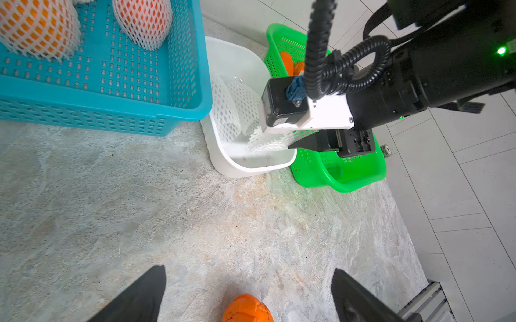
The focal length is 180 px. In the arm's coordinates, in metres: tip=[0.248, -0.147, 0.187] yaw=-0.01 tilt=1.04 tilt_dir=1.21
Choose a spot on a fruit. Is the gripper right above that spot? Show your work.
Fruit: at (247, 308)
Going straight down, the gripper lands at: (180, 269)
Offset right in the image ≈ 0.072 m
Offset up in the image ≈ -0.037 m
Image right, in the arm's axes = (cos(yaw), sin(yaw)) = (cos(-0.01), sin(-0.01)) = (1.000, -0.010)
Image up, in the arm's axes = (-sin(yaw), cos(yaw)) = (0.010, 1.000)
Move = offset right × image right + offset up × image up = 0.072 × (1.000, -0.010) + (-0.037) × (0.010, 1.000) = (0.072, -0.038) m
Goal = tip + move = (0.248, -0.147) + (0.072, -0.038) = (0.320, -0.185) m
Length of the move = √(0.072² + (-0.038)²) = 0.081 m
Lined up (within 0.02 m)? 0.081 ≥ 0.02, so no
